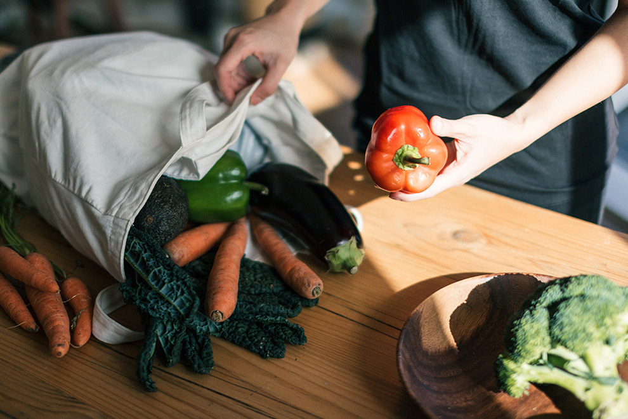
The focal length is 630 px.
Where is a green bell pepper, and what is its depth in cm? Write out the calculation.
Location: (220, 191)
Opposite edges: (190, 220), (245, 166)
Span in the image = sqrt((245 - 190)**2 + (220 - 166)**2) = 77 px
Real span ~ 9.1 cm
Distance from the camera = focal length * real span / span in the image = 630 * 9.1 / 77 = 74.5 cm
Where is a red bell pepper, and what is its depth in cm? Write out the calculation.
Location: (404, 151)
Opposite edges: (399, 106), (409, 193)
Span in the image = sqrt((409 - 399)**2 + (193 - 106)**2) = 88 px
Real span ~ 9.0 cm
Distance from the camera = focal length * real span / span in the image = 630 * 9.0 / 88 = 64.4 cm
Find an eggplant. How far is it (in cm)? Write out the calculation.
Location: (307, 214)
Opposite edges: (255, 170), (361, 261)
Span in the image = sqrt((361 - 255)**2 + (261 - 170)**2) = 140 px
Real span ~ 16.3 cm
Distance from the camera = focal length * real span / span in the image = 630 * 16.3 / 140 = 73.3 cm
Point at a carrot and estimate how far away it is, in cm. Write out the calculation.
Location: (226, 272)
Opposite edges: (214, 320), (240, 219)
Span in the image = sqrt((240 - 214)**2 + (320 - 219)**2) = 104 px
Real span ~ 10.8 cm
Distance from the camera = focal length * real span / span in the image = 630 * 10.8 / 104 = 65.4 cm
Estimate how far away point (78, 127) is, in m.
0.681
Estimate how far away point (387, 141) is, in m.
0.643
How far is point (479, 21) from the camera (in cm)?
76.2
